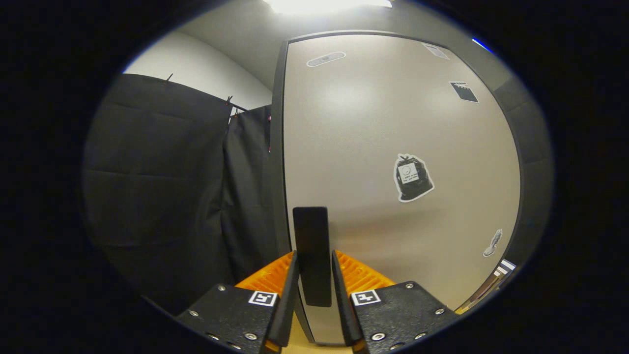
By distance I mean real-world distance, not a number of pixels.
Straight-line distance, point (435,186) to point (375,168)?
=> The distance separating point (435,186) and point (375,168) is roughly 6.6 cm.
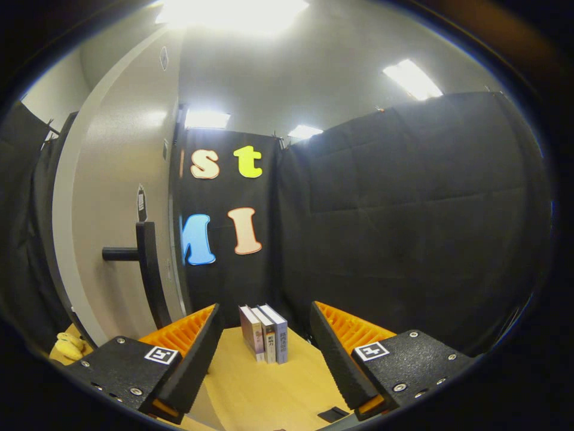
Straight-line distance, point (303,160) to point (407,239)?
=> The distance separating point (303,160) and point (407,239) is roughly 80.1 cm.
